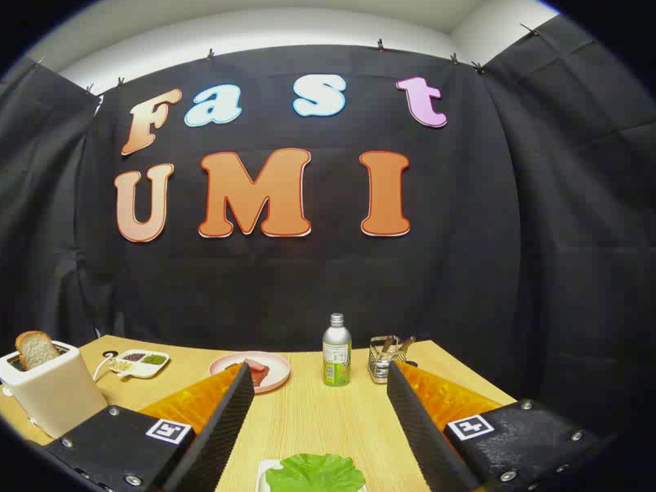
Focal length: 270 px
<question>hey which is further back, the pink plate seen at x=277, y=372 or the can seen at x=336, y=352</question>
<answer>pink plate</answer>
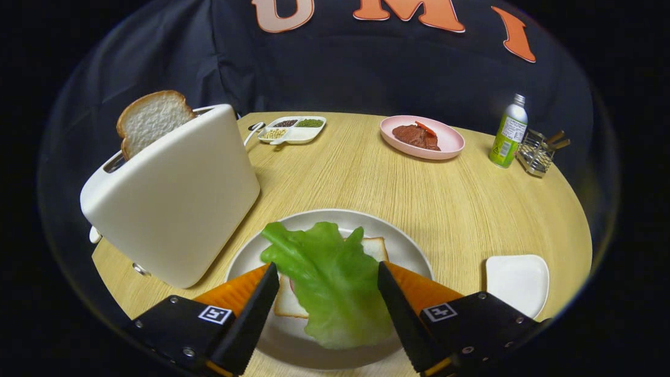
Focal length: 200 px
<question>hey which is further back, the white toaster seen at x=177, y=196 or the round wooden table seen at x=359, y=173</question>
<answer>round wooden table</answer>
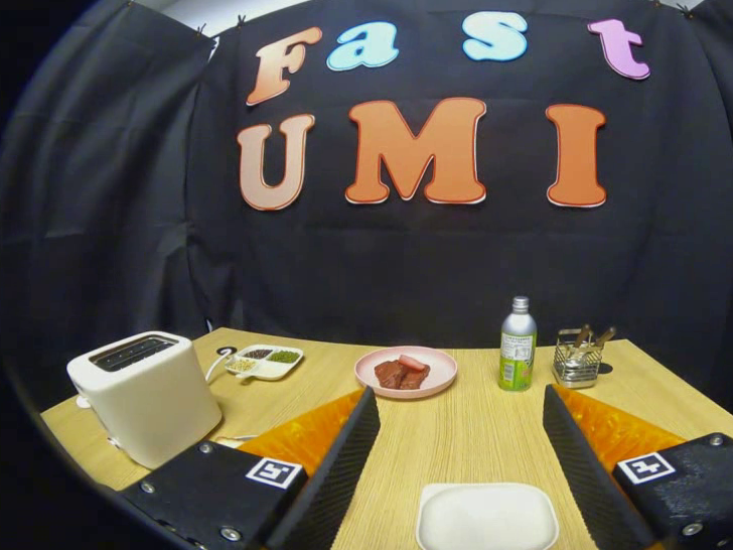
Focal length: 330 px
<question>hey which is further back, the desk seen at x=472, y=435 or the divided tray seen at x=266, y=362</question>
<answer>divided tray</answer>
